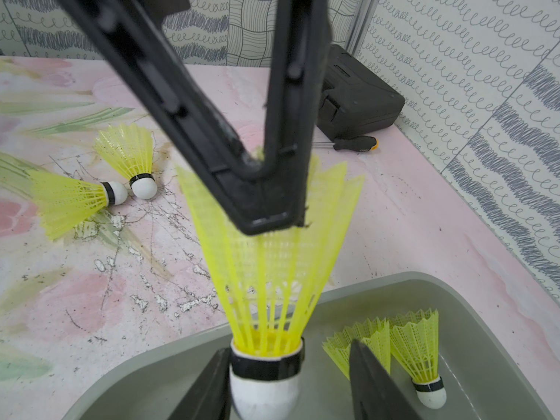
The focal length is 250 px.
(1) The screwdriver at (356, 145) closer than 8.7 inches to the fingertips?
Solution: No
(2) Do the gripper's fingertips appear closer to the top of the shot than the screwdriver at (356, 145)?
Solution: No
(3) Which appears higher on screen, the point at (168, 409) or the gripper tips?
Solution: The gripper tips
